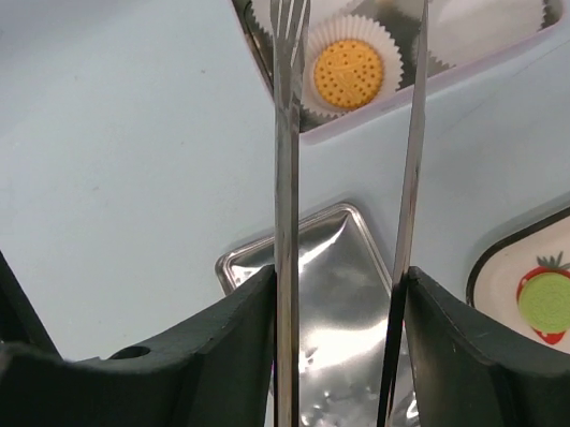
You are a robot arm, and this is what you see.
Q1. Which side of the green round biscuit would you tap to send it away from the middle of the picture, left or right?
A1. left

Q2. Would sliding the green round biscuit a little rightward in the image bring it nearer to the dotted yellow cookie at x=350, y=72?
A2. no

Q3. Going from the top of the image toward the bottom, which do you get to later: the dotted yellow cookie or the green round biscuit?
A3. the green round biscuit

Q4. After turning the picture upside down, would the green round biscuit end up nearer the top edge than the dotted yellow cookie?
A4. yes

